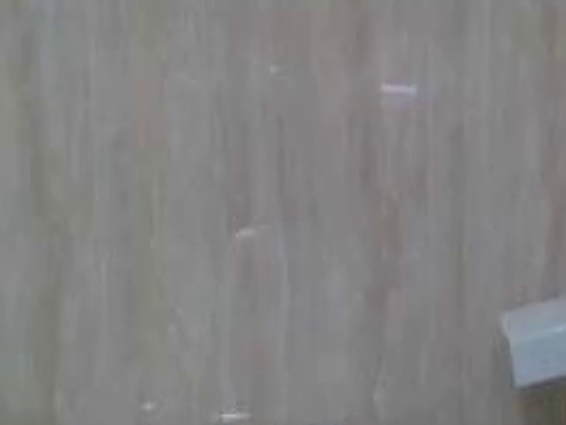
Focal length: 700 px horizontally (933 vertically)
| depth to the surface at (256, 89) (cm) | 82.7 |
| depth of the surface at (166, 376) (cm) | 86.1 |
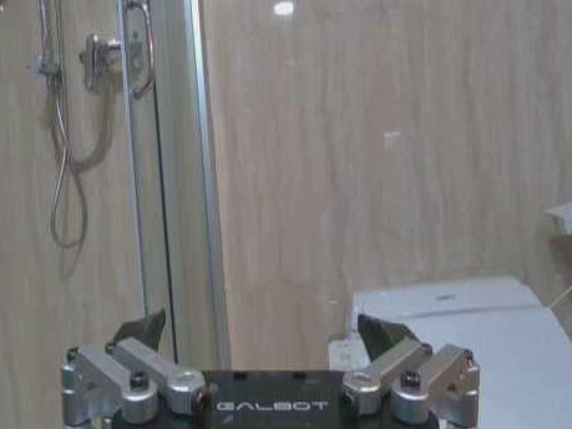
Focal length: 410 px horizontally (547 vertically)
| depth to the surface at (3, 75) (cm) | 122.4 |
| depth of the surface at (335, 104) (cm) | 120.2 |
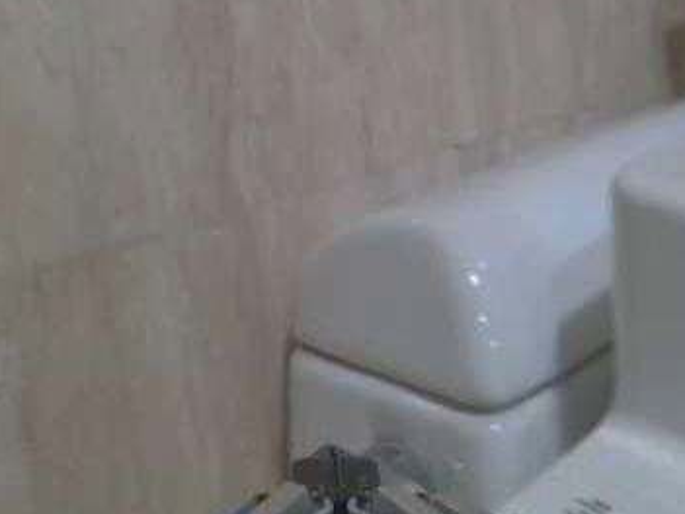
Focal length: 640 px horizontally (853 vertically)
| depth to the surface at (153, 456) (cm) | 34.7 |
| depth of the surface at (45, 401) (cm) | 31.3 |
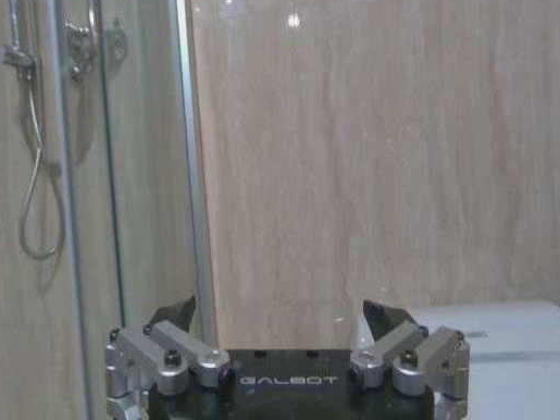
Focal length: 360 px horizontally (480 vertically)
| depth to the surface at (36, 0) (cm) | 96.4 |
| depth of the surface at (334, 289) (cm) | 93.4 |
